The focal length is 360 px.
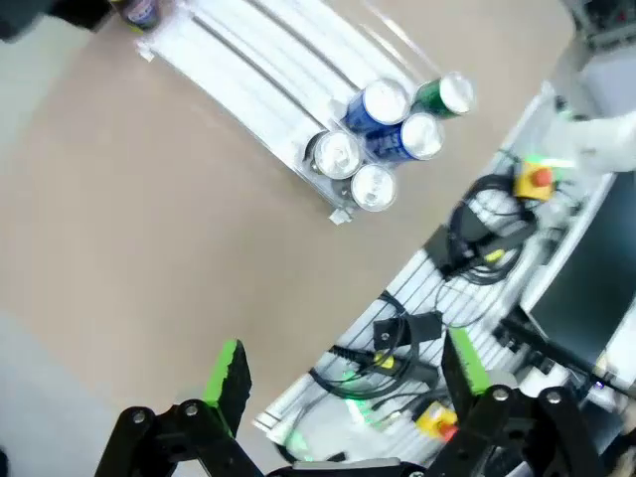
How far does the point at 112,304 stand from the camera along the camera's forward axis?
47.7 centimetres

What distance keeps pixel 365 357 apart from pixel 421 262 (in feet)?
0.731

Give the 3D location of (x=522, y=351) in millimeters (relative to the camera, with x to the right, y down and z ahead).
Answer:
(515, 273, 777)

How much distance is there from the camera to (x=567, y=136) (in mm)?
618

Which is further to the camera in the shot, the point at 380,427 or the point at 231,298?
the point at 380,427

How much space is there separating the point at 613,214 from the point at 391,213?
68.2 centimetres

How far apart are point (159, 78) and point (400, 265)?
0.451 m

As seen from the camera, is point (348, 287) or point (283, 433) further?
point (283, 433)

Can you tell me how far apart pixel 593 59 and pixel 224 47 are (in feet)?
7.282

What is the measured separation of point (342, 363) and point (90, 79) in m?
0.679

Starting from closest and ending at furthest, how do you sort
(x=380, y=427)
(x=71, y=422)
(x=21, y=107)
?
(x=380, y=427) → (x=21, y=107) → (x=71, y=422)

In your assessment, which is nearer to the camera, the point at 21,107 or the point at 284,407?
the point at 284,407

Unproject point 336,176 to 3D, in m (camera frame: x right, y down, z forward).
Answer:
(0.020, -0.070, 0.372)

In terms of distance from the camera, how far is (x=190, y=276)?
1.607 ft

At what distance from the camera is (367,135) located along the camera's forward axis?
437 mm

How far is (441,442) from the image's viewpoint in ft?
2.607

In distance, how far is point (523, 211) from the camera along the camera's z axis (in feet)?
2.314

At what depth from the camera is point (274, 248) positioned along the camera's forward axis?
0.503 meters

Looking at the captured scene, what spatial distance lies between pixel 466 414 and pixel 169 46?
1.732 feet

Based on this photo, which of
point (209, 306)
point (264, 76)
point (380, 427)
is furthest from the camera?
point (380, 427)

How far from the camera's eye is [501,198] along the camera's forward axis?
71.2cm

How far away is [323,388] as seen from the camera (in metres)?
0.689

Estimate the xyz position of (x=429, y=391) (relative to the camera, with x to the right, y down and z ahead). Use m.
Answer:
(0.251, 0.331, 0.732)
